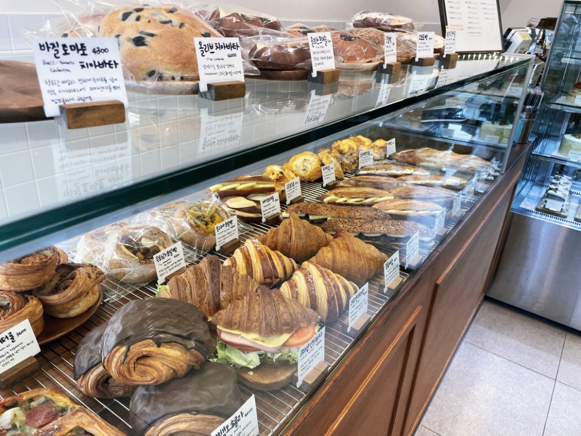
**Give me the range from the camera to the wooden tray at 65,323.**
around 76 centimeters

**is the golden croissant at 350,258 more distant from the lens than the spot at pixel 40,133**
yes

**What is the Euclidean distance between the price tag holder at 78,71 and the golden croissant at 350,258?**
around 50 centimeters

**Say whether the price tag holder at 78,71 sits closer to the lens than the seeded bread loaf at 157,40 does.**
yes

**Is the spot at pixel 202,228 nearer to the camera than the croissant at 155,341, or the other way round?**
the croissant at 155,341

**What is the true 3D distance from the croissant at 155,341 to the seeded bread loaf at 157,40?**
around 39 centimeters

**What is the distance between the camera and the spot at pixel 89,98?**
around 62 centimeters

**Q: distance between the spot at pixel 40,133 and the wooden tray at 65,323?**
around 26 centimeters

